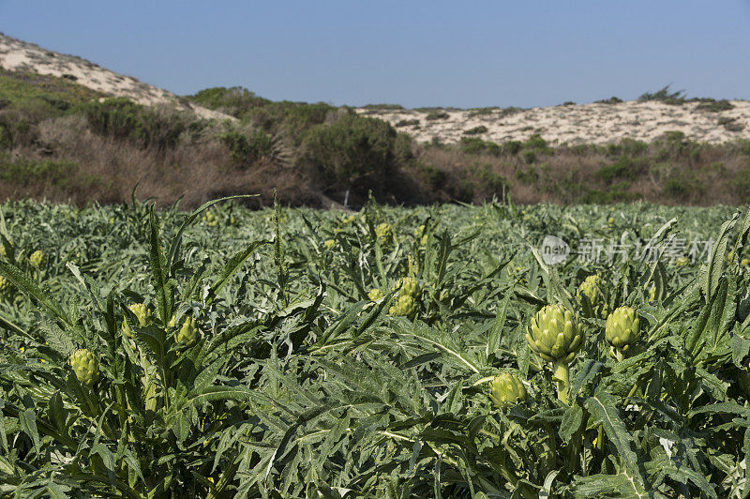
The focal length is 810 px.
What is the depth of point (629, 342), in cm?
91.9
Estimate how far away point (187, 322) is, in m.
0.995
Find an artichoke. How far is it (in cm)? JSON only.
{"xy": [556, 342], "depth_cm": 85.8}
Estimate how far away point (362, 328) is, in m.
1.031
